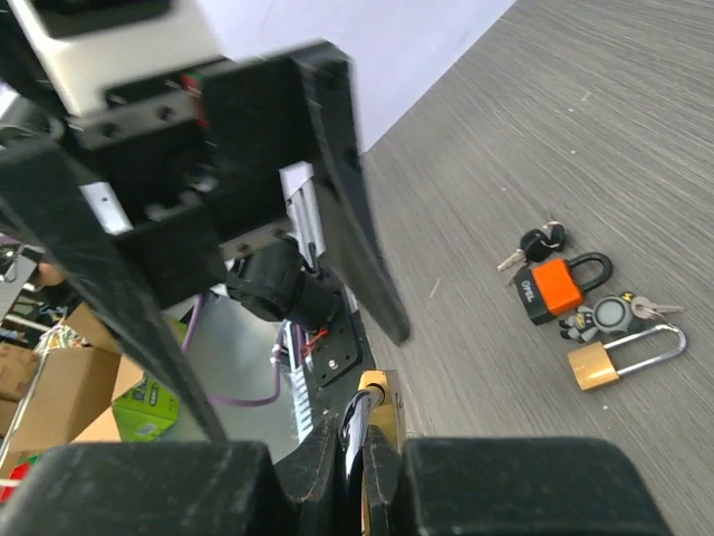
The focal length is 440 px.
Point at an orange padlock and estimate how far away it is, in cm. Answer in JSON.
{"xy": [549, 289], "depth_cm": 31.8}
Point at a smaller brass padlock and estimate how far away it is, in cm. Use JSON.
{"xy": [591, 363], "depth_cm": 28.7}
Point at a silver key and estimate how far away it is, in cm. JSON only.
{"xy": [645, 309], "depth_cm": 28.4}
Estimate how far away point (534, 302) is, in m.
0.325
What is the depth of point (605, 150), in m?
0.332
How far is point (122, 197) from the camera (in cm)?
17.1
